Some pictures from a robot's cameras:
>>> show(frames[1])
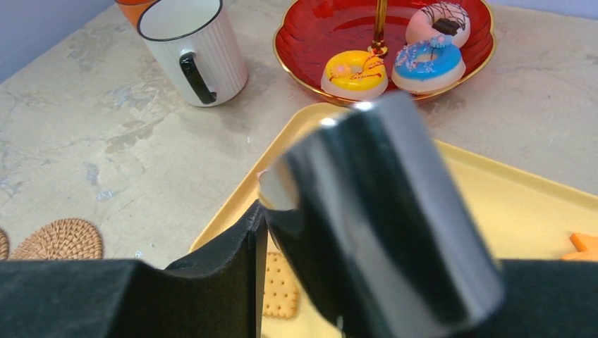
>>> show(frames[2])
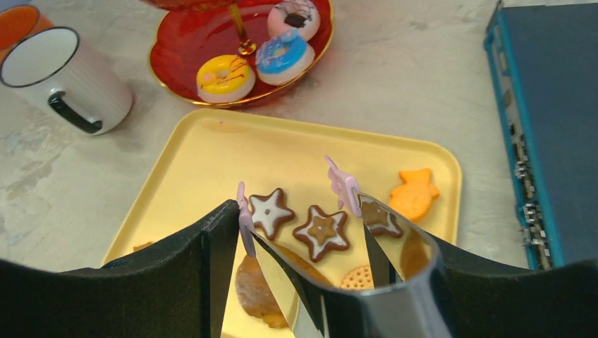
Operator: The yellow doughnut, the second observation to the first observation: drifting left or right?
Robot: right
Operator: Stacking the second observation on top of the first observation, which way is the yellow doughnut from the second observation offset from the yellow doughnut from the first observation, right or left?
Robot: left
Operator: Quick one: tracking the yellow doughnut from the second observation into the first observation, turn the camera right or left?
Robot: right
